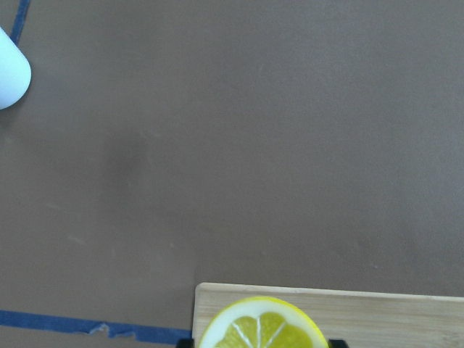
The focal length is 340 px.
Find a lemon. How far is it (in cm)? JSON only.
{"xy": [262, 328], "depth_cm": 13.6}
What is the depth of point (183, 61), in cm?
28.1
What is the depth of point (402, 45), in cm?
27.0
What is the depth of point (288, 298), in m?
0.214
